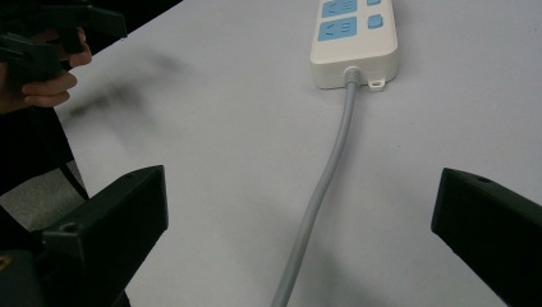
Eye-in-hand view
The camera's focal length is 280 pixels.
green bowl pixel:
Green bowl not found
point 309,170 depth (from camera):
203 mm
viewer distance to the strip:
240 mm
